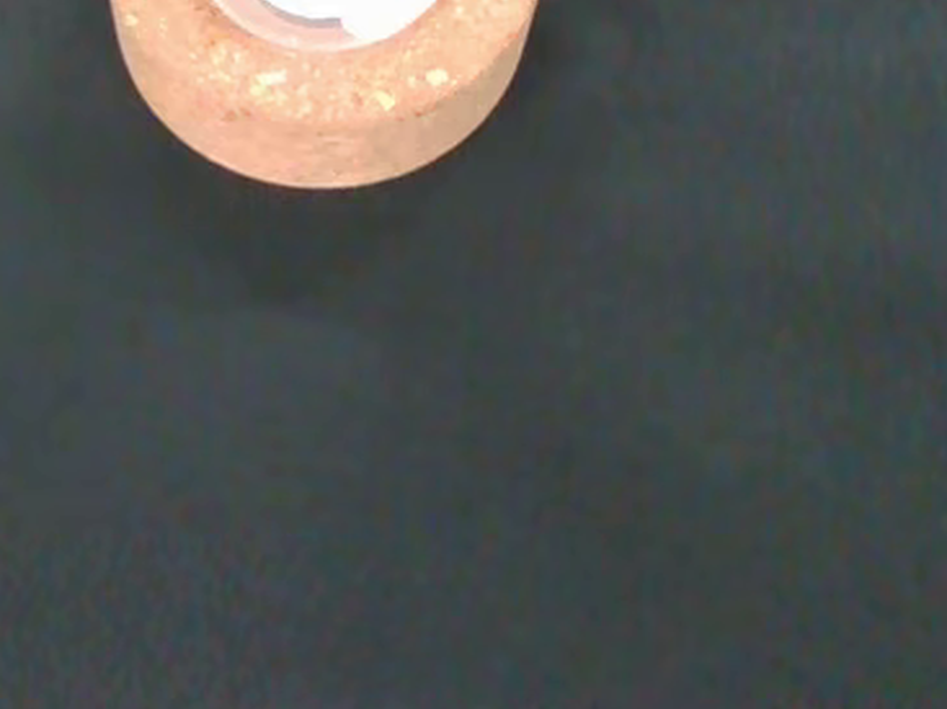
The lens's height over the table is 0.264 m.
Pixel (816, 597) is 0.000 m above the table.
